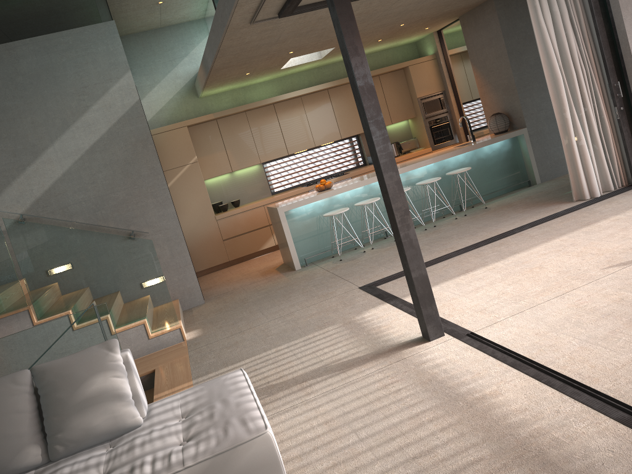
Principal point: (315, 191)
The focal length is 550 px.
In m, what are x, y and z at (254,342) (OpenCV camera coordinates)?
(-0.57, 1.39, 5.02)

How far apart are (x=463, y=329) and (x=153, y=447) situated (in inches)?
89.7

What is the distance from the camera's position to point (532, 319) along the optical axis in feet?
12.5

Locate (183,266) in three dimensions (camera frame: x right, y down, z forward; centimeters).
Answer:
(-172, 98, 708)

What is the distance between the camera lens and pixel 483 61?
29.4 ft

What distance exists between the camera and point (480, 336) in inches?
148

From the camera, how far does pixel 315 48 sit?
26.7 ft

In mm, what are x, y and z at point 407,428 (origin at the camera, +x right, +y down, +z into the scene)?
(489, 1262, 2907)

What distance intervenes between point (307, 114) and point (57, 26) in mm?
4425

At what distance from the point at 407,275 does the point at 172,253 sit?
4.00m

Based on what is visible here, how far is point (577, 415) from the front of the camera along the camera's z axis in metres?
2.59

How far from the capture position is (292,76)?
10.2 meters

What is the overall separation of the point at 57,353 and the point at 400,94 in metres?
8.09

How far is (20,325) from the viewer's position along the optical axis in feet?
17.4

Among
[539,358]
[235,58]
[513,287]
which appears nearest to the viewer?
[539,358]

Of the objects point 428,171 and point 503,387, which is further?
point 428,171

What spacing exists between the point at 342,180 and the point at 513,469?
7594mm

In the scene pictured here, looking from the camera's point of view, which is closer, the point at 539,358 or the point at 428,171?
the point at 539,358

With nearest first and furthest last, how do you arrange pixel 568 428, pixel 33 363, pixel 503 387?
pixel 568 428, pixel 503 387, pixel 33 363

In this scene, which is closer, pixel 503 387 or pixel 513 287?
pixel 503 387

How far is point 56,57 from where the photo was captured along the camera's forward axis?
21.9 feet

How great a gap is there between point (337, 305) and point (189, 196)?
4493 millimetres

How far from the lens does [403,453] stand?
2.69 metres
